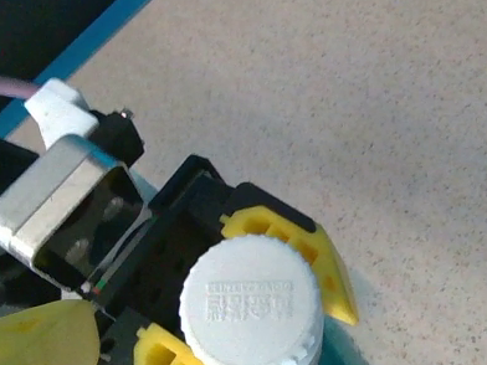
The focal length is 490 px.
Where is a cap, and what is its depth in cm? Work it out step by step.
Pixel: (252, 317)
Edge pixels: (181, 327), (321, 303)
Span in the image = sqrt((321 - 181)^2 + (327 - 303)^2) = 142 px
True span ≈ 4.0 cm
Distance = focal length * true span / span in the image = 490 * 4.0 / 142 = 13.8 cm
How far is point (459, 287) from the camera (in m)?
0.410
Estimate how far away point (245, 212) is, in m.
0.205
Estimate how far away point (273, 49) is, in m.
0.607
